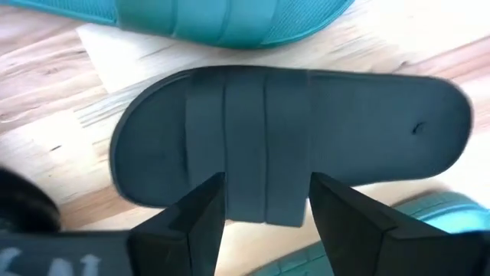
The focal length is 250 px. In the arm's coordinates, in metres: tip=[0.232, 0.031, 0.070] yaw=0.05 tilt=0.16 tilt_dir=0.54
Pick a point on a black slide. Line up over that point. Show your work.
Black slide: pixel (264, 123)
Going straight down, the gripper lands at: (258, 163)
Gap right in the image ≈ 0.003 m
Gap up in the image ≈ 0.022 m
Image right, in the arm's axes = (cos(yaw), sin(yaw)) = (cos(0.05), sin(0.05)) = (0.999, 0.050)
Image up, in the arm's axes = (-sin(yaw), cos(yaw)) = (-0.050, 0.999)
Move = gap right * image right + gap up * image up = 0.003 * (0.999, 0.050) + 0.022 * (-0.050, 0.999) = (0.002, 0.022) m
Goal = tip + move = (0.232, 0.031) + (0.002, 0.022) = (0.234, 0.053) m
Distance to move = sqrt(0.002^2 + 0.022^2) = 0.022 m
Lined up to begin with (within 0.02 m)? 0.022 >= 0.02, so no
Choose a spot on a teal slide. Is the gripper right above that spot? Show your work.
Teal slide: pixel (243, 24)
Going straight down, the gripper lands at: (258, 163)
Gap right in the image ≈ -0.006 m
Gap up in the image ≈ 0.071 m
Image right, in the arm's axes = (cos(yaw), sin(yaw)) = (cos(0.05), sin(0.05)) = (0.999, 0.050)
Image up, in the arm's axes = (-sin(yaw), cos(yaw)) = (-0.050, 0.999)
Move = gap right * image right + gap up * image up = -0.006 * (0.999, 0.050) + 0.071 * (-0.050, 0.999) = (-0.010, 0.071) m
Goal = tip + move = (0.232, 0.031) + (-0.010, 0.071) = (0.222, 0.102) m
Distance to move = sqrt((-0.010)^2 + 0.071^2) = 0.072 m
Lined up (within 0.02 m)? 0.072 >= 0.02, so no
